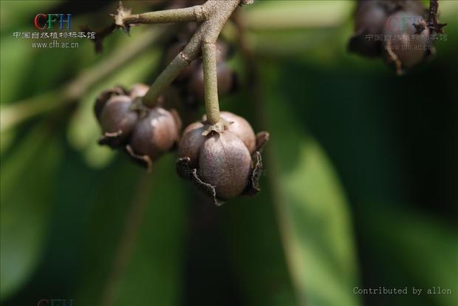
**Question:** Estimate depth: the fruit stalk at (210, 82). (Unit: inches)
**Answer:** 4.5

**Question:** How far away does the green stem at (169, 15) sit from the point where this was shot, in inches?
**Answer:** 4.5

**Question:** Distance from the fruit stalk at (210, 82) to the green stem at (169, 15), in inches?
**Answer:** 0.4

